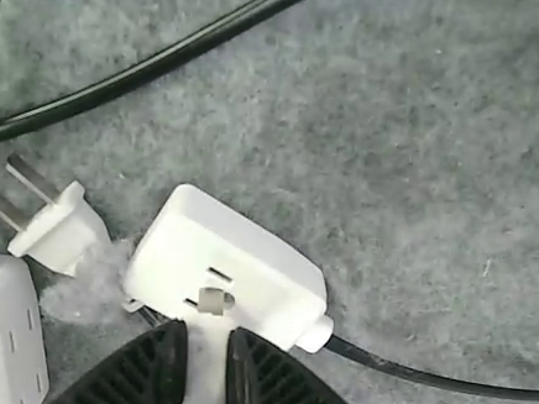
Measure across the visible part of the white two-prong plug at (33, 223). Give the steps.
Real size ≈ 2.6 cm
Opposite edges: (7, 247), (79, 183)
Size in the image = sqrt((79 - 7)^2 + (247 - 183)^2) = 96 px
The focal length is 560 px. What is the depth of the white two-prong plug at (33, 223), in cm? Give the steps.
Distance from the camera = focal length * real size / size in the image = 560 * 2.6 / 96 = 15.2 cm
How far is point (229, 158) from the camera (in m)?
0.147
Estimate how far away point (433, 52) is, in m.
0.135
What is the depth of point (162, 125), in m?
0.144
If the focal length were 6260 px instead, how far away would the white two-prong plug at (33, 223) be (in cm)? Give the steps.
Distance from the camera = focal length * real size / size in the image = 6260 * 2.6 / 96 = 169.5 cm
